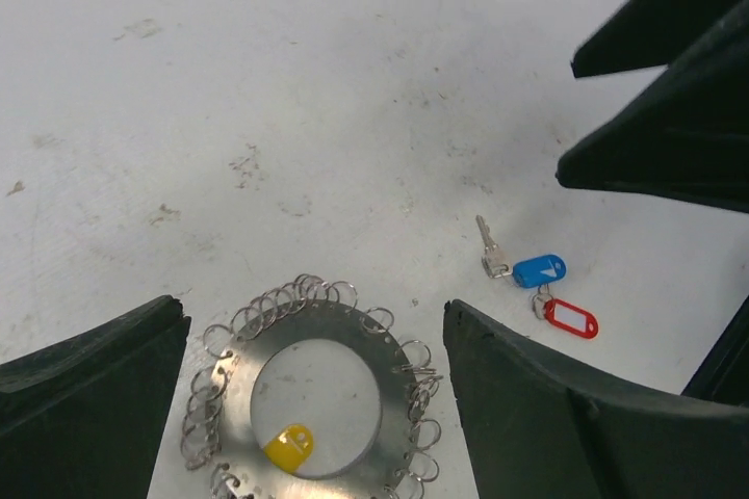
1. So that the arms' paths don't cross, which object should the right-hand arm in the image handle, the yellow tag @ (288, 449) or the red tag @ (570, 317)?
the red tag
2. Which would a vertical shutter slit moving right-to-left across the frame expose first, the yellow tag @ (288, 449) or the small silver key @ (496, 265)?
the small silver key
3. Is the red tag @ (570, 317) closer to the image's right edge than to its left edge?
yes
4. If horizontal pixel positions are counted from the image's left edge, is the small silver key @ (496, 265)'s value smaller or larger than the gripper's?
larger
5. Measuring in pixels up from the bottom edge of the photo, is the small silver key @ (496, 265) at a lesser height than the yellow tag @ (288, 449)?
no
